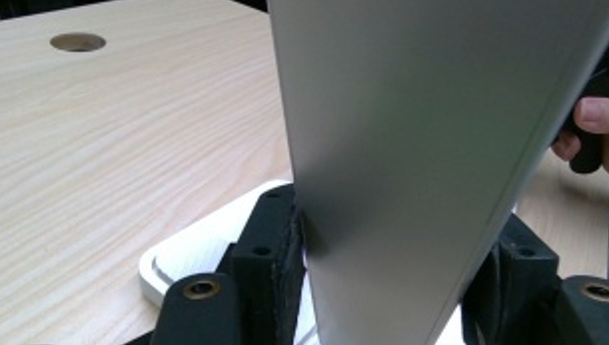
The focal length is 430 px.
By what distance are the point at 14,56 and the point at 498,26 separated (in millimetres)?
476

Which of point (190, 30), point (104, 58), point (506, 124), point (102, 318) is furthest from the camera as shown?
point (190, 30)

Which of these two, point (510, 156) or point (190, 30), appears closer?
point (510, 156)

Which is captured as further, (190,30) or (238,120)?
(190,30)

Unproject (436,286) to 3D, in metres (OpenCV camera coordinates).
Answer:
(0.025, 0.021, 0.079)

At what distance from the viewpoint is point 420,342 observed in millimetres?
94

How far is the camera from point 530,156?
0.050m

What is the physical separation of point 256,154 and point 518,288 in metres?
0.284

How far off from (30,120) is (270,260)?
336mm

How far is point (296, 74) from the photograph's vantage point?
69 mm

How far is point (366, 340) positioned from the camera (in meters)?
0.125

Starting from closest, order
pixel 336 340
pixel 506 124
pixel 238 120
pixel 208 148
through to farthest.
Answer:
pixel 506 124 < pixel 336 340 < pixel 208 148 < pixel 238 120

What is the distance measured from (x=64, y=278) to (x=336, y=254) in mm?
194

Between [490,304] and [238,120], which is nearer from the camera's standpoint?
[490,304]

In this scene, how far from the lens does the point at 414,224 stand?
72mm

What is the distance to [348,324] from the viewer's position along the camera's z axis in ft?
0.422

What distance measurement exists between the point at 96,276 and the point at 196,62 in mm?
282

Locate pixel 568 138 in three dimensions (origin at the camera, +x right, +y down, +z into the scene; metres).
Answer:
(0.201, -0.026, 0.317)

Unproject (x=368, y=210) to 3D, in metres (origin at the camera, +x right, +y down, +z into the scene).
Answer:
(0.012, 0.007, 0.078)

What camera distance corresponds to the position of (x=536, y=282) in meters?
0.073

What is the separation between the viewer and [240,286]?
3.05 inches

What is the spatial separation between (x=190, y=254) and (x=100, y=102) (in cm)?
20.5

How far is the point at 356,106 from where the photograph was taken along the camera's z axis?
0.065 metres
